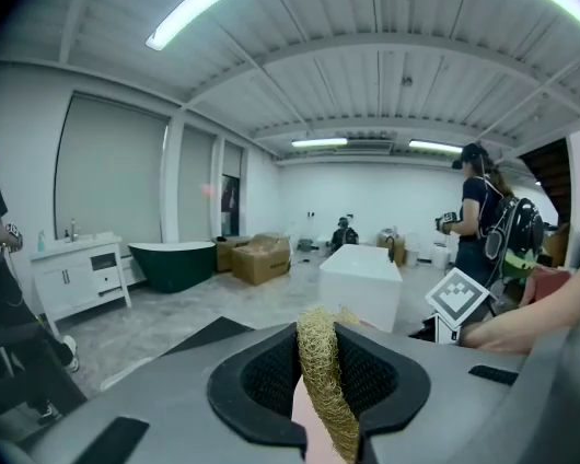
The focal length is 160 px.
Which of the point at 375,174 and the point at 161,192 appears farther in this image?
the point at 375,174

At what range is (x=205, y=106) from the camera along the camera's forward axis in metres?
2.395

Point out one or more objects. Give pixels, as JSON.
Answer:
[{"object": "scrubber", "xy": [326, 384]}]

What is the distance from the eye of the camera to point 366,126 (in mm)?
2494

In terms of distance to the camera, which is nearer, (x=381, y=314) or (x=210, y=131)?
(x=381, y=314)

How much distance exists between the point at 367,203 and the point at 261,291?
341.7 centimetres

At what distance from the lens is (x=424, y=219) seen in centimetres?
337.2

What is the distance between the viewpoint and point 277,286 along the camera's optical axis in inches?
91.35

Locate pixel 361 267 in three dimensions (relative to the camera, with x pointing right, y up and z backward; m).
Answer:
(0.711, -0.354, -1.527)

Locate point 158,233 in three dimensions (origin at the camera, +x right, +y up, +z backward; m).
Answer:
(-2.090, 0.000, -2.321)

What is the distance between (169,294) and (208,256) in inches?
29.93

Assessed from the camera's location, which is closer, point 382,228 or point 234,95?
point 234,95

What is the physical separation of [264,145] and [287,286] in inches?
136.74

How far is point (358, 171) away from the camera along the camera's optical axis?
4035mm

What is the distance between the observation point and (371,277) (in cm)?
127.1

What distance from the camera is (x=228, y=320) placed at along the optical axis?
429 mm

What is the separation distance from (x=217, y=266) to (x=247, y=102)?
2.802 metres

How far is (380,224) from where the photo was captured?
12.740 feet
